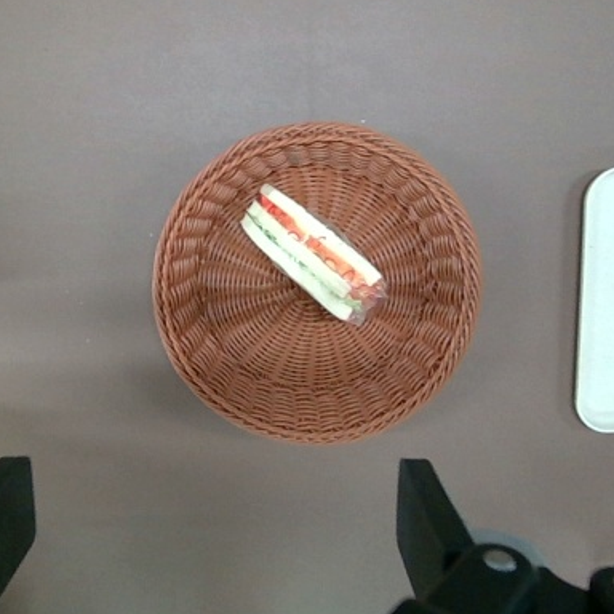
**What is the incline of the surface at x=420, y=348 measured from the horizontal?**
50 degrees

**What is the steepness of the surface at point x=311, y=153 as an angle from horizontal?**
62 degrees

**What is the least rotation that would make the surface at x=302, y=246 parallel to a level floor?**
44 degrees

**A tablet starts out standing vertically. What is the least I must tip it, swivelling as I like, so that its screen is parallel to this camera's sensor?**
77 degrees

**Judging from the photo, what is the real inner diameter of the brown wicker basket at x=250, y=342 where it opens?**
10.8 inches

